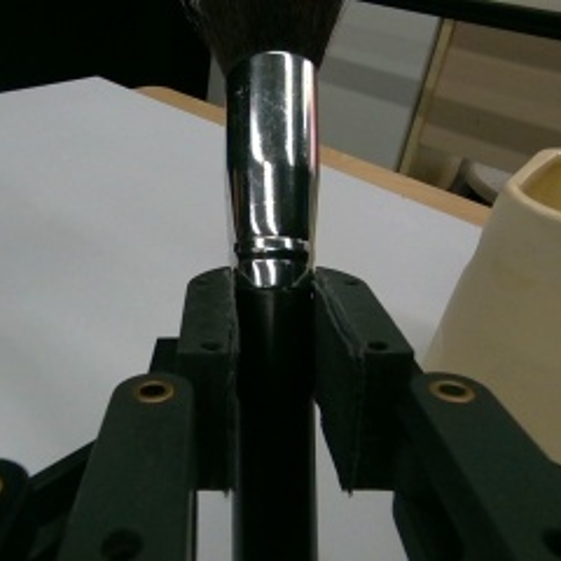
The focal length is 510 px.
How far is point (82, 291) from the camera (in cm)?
27.7
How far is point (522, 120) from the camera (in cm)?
125.5
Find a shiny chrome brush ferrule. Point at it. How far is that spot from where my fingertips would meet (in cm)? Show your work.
Where the fingertips would meet: pixel (270, 309), depth ≈ 11.2 cm
Shiny chrome brush ferrule: pixel (269, 85), depth ≈ 8.7 cm
Ahead = object depth - fingertip depth = 8.7 - 11.2 = -2.5 cm
Right of the fingertips ≈ -0.2 cm
Down from the fingertips ≈ -4.0 cm
Straight-line distance = √(ahead² + right² + down²) = √((-2.5)² + (-0.2)² + (-4.0)²) = 4.7 cm
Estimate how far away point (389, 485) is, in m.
0.077
